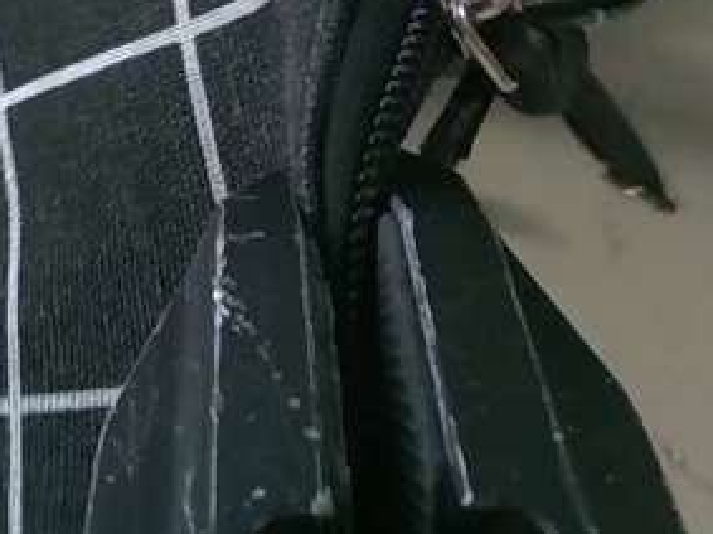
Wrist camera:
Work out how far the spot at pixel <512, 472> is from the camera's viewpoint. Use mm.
62 millimetres or so.

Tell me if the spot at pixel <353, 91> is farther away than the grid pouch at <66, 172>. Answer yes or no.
no

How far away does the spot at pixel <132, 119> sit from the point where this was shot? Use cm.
I'd say 11.7 centimetres.

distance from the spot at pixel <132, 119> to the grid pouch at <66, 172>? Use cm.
roughly 1.3 centimetres

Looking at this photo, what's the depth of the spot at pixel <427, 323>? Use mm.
Somewhere near 69 millimetres.

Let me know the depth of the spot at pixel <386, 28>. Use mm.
The spot at pixel <386, 28> sits about 81 millimetres away.

